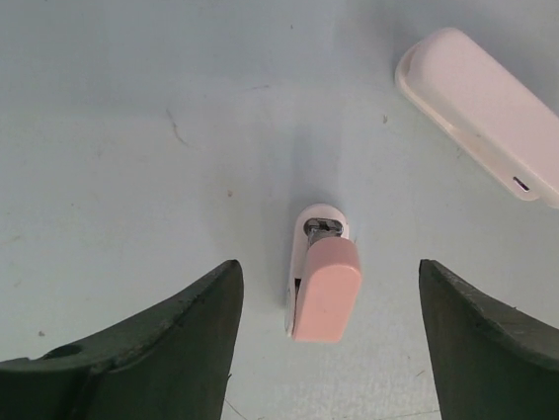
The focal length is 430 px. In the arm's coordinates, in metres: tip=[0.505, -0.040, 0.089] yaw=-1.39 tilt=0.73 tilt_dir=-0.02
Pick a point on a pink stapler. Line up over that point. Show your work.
Pink stapler: at (324, 278)
Going straight down, the gripper lands at: (320, 253)
Gap right in the image ≈ 0.001 m
Gap up in the image ≈ -0.009 m
Image right, in the arm's axes = (cos(yaw), sin(yaw)) = (cos(-1.39), sin(-1.39)) = (0.180, -0.984)
Image up, in the arm's axes = (-sin(yaw), cos(yaw)) = (0.984, 0.180)
Move = gap right · image right + gap up · image up = 0.001 · (0.180, -0.984) + (-0.009) · (0.984, 0.180) = (-0.009, -0.003) m
New position = tip + move = (0.505, -0.040) + (-0.009, -0.003) = (0.496, -0.043) m
Length of the move = √((-0.009)² + (-0.003)²) = 0.009 m
Already lined up (within 0.02 m)? 0.009 < 0.02, so yes
